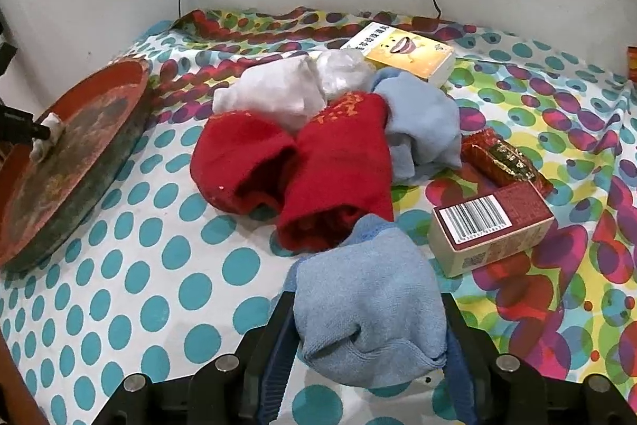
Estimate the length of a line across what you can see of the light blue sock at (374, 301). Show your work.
Real span ≈ 4.7 cm
Opposite edges: (296, 323), (437, 285)
Span in the image = √((437 - 296)² + (323 - 285)²) = 146 px
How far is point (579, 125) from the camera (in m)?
0.230
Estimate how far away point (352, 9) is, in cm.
35.5
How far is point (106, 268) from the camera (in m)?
0.184
